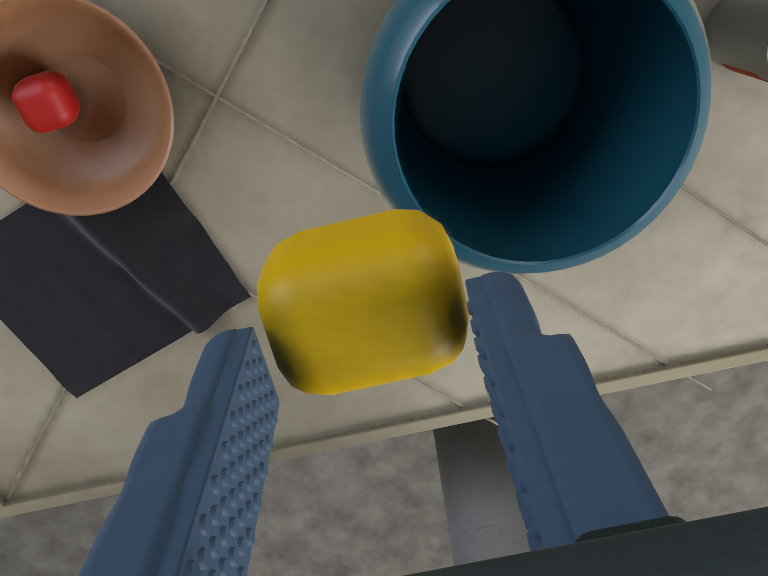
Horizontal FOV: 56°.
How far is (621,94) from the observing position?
0.525m

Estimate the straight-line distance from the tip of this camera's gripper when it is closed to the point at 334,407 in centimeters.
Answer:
55.4

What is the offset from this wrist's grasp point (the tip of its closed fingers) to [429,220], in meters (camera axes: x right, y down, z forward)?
(0.013, -0.026, 0.004)

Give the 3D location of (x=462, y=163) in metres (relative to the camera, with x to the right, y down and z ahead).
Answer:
(0.064, -0.101, 0.587)

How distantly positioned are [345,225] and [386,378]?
0.112ft

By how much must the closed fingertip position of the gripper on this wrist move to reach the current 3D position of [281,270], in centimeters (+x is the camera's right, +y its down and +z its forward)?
(-1.8, -1.5, -0.5)

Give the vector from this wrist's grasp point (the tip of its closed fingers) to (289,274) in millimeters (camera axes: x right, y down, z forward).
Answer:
(-16, -14, -7)

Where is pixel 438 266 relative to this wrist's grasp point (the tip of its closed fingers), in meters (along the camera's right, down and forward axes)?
(0.014, -0.016, -0.008)

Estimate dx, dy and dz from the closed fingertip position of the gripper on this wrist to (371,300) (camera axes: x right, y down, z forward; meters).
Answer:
(0.001, -0.009, -0.009)

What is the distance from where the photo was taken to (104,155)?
1.885 ft

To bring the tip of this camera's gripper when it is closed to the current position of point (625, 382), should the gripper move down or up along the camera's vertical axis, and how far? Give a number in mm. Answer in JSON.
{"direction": "down", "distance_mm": 78}

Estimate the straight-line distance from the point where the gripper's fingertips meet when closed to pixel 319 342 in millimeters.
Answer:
11

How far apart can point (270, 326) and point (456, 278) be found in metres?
0.040

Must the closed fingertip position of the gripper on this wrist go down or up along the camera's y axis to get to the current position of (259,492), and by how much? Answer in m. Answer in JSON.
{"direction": "down", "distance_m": 0.025}

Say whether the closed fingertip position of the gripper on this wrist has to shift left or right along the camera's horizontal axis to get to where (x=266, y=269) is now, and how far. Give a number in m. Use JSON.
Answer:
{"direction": "left", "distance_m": 0.021}

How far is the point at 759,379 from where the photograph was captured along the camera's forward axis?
155.2 cm

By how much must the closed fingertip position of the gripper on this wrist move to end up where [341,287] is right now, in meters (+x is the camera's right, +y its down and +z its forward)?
(-0.005, -0.012, -0.009)

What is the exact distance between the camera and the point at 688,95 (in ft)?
1.464

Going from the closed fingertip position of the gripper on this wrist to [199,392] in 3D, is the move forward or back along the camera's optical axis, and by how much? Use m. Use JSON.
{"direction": "back", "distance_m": 0.024}
